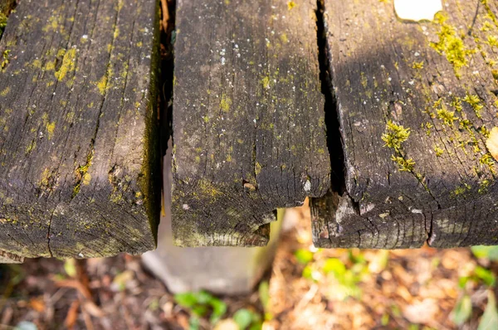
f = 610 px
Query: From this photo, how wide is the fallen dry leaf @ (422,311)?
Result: 3.2 cm
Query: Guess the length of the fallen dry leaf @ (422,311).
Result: 5.0 cm
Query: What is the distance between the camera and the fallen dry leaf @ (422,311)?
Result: 85.9 cm
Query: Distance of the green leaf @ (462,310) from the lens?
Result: 81.6 cm
